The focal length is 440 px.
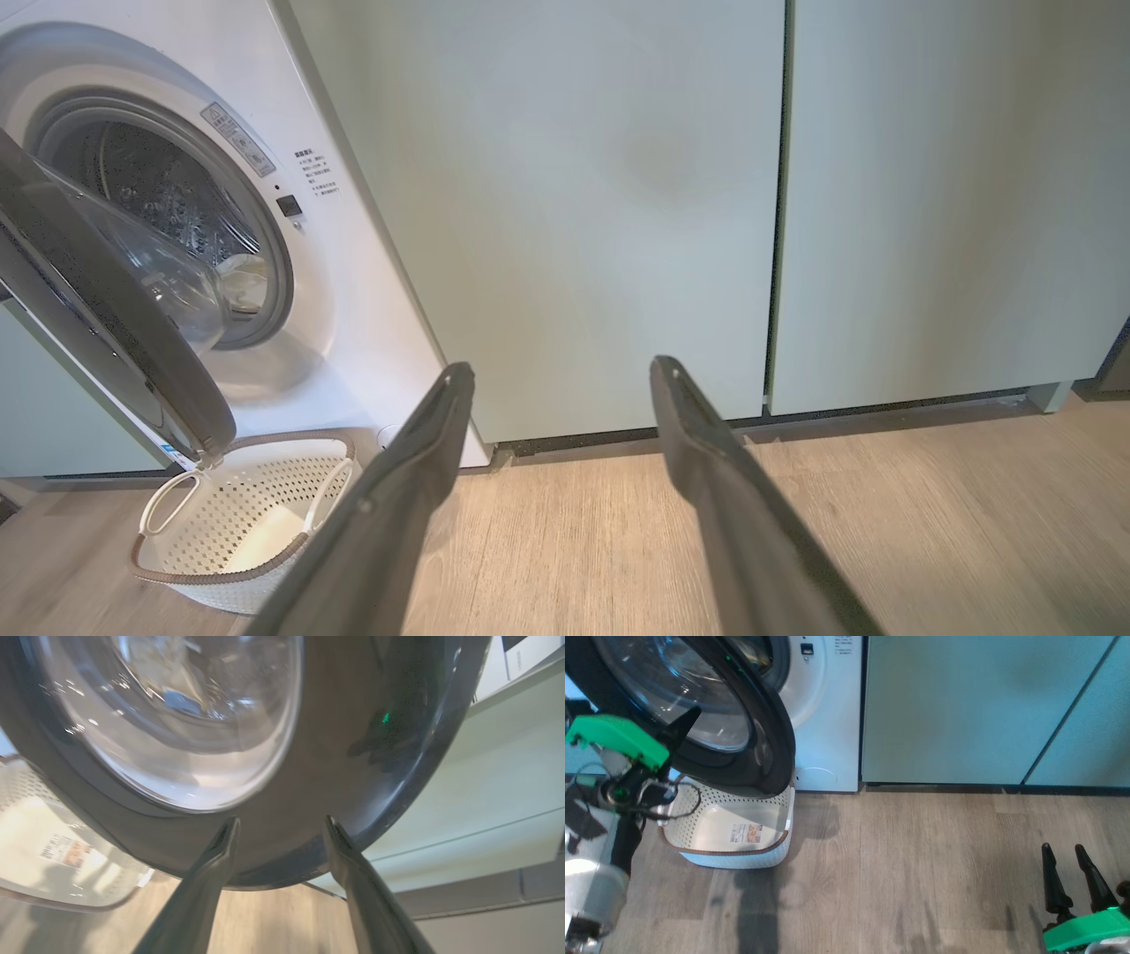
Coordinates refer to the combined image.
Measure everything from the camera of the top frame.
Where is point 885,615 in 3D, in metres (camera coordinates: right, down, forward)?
(0.339, 0.313, 0.430)

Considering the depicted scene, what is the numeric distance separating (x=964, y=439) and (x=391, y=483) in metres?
0.782

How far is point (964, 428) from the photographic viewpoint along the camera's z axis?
0.587m

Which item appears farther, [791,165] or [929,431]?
[929,431]

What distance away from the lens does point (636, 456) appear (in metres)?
0.662

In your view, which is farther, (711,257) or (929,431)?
(929,431)

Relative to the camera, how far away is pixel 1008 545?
45.6 centimetres

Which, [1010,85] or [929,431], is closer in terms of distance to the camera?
[1010,85]

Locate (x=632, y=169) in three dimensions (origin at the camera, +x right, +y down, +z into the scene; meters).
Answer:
(0.068, -0.139, 0.408)

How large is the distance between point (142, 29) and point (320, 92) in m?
0.165

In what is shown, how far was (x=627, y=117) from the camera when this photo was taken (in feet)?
1.259

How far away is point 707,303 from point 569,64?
28.4cm

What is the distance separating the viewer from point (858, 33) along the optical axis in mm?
339

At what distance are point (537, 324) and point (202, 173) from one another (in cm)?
42.9

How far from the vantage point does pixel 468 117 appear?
38.9cm

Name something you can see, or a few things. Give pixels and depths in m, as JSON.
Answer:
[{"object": "steel drum", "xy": [150, 186], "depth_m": 0.492}]

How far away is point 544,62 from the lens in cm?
36.2

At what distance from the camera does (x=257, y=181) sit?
0.451 metres
